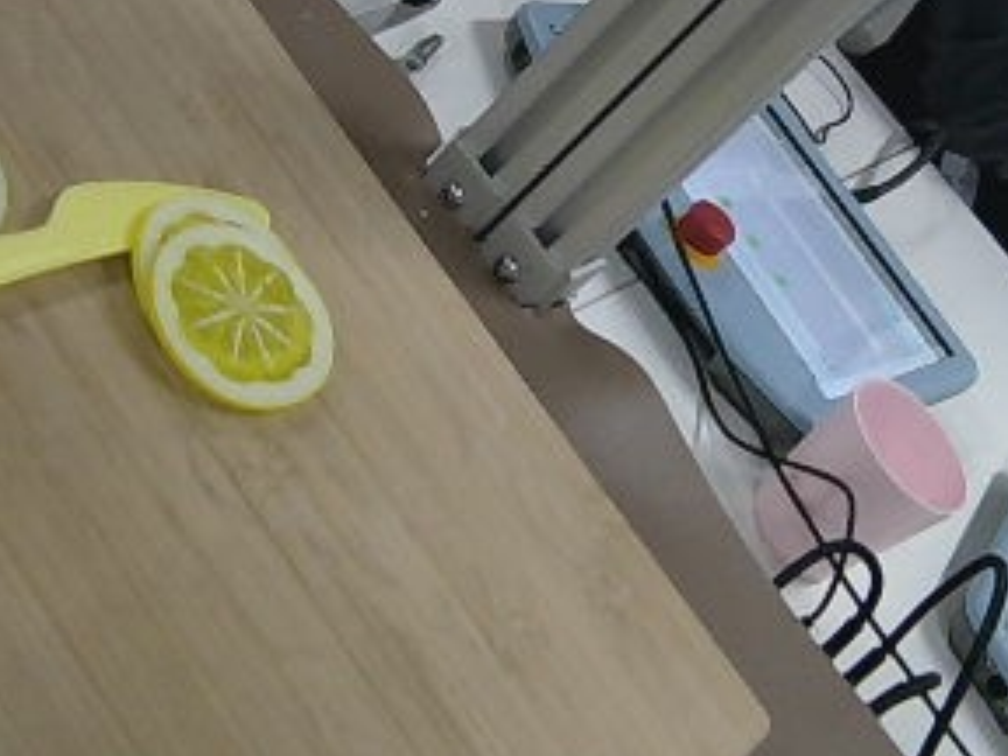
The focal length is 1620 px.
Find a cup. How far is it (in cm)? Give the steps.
Pixel: (876, 442)
Endpoints: (819, 424), (885, 544)
Apparent size = sqrt((885 - 819)**2 + (544 - 424)**2) = 137 px
True size ~ 6.2 cm
Distance = focal length * true size / apparent size = 1620 * 6.2 / 137 = 73.3 cm
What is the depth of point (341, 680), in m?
0.41
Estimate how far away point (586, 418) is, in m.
0.55
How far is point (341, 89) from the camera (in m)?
0.58
